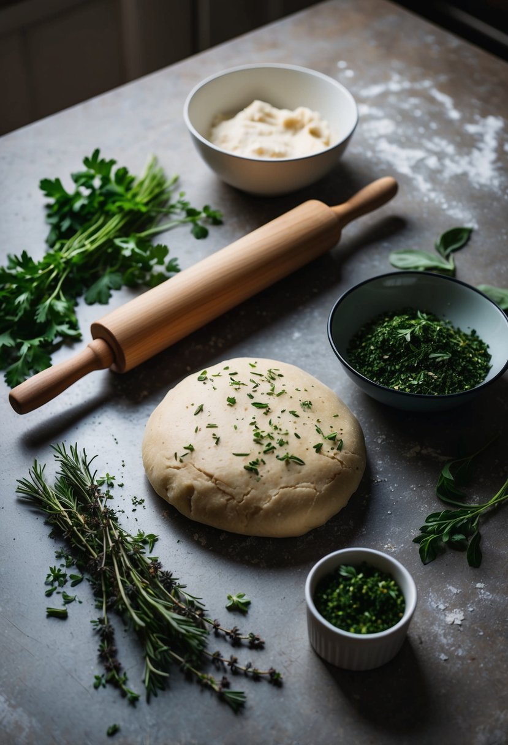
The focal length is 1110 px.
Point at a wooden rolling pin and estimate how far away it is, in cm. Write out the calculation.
Pixel: (206, 292)
Edges: (12, 405), (393, 182)
Size in the image = √((393 - 12)² + (405 - 182)²) = 441 px
Actual size ≈ 37.9 cm
Distance from the camera = focal length × actual size / size in the image = 1110 × 37.9 / 441 = 95.4 cm
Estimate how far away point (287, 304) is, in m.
1.005
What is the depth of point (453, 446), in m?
0.883
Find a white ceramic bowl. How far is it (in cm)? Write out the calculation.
Pixel: (282, 97)
Edges: (185, 120), (356, 123)
Size in the image = √((356 - 185)² + (123 - 120)²) = 171 px
Actual size ≈ 17.2 cm
Distance from the camera = focal length × actual size / size in the image = 1110 × 17.2 / 171 = 111.6 cm
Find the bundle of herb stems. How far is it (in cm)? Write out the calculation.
Pixel: (135, 587)
Edges: (37, 462), (235, 710)
Size in the image = √((235 - 37)² + (710 - 462)²) = 317 px
Actual size ≈ 22.2 cm
Distance from the camera = focal length × actual size / size in the image = 1110 × 22.2 / 317 = 77.7 cm
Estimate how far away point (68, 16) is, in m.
1.471
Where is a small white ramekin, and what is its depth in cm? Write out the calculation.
Pixel: (358, 643)
Edges: (348, 668), (368, 549)
Size in the image = √((368 - 348)² + (668 - 549)²) = 121 px
Actual size ≈ 8.0 cm
Distance from the camera = focal length × actual size / size in the image = 1110 × 8.0 / 121 = 73.4 cm
